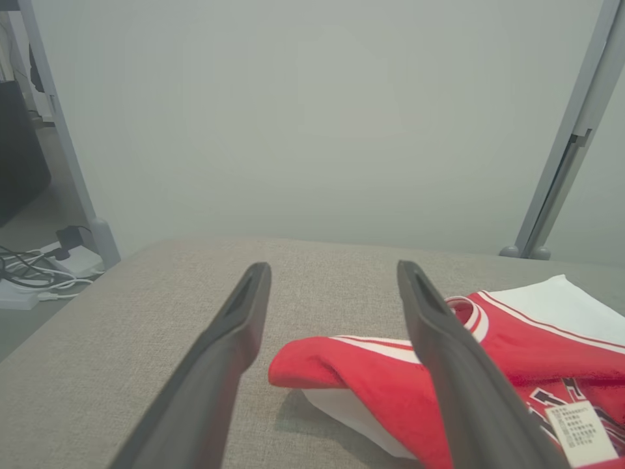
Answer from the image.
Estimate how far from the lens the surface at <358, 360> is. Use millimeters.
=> Depth: 177mm.
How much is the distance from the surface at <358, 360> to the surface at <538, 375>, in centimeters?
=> My estimate is 13.4cm.
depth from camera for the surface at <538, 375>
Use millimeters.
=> I'd say 201mm.
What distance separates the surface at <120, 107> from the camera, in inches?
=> Its depth is about 25.1in.
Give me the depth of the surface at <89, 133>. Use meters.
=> Its depth is about 0.670m.
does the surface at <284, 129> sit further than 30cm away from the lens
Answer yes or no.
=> yes
